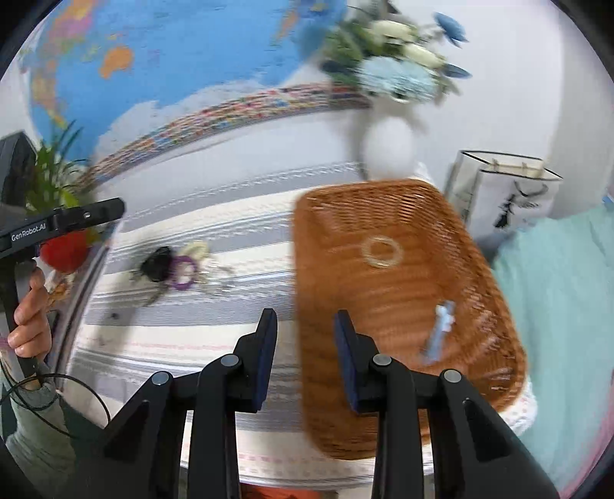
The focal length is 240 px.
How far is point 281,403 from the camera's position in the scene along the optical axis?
0.652ft

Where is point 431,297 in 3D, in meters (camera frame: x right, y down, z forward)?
(0.137, 0.046, 0.231)

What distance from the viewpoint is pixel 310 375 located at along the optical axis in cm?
15.6

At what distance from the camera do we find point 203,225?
0.407m

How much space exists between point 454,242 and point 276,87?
14.44 inches

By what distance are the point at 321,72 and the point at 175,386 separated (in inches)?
17.33

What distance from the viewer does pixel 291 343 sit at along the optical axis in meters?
0.242

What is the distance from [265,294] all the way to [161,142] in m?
0.389

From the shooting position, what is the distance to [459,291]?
0.209m

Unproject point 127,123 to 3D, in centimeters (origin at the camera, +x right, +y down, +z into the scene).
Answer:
(-38.0, -27.9, 33.1)

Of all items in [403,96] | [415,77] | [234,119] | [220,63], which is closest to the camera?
[415,77]

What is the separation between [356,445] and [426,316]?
148 mm

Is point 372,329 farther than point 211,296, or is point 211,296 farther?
point 211,296

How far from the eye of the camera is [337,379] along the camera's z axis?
0.187 meters

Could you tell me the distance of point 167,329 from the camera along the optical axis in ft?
0.900

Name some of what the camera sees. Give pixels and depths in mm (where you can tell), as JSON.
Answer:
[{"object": "cream-coloured band", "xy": [198, 248]}, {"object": "black scrunchie", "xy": [155, 265], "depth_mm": 317}, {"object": "purple coil ring", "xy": [183, 271]}, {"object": "pale translucent coil ring", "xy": [383, 251]}, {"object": "brown woven wicker basket", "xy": [407, 307], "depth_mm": 224}, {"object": "striped woven cloth", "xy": [192, 346], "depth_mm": 254}]

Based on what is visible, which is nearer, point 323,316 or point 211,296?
point 323,316

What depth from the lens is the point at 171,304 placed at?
0.988ft
